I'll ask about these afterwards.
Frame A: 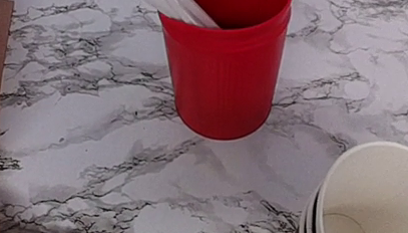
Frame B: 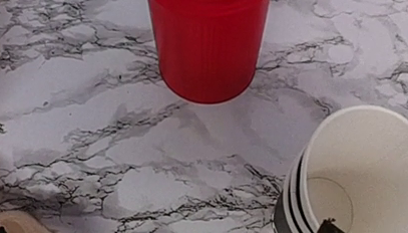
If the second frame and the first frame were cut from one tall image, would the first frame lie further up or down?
Up
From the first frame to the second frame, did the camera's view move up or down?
Down
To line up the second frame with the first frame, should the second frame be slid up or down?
Down
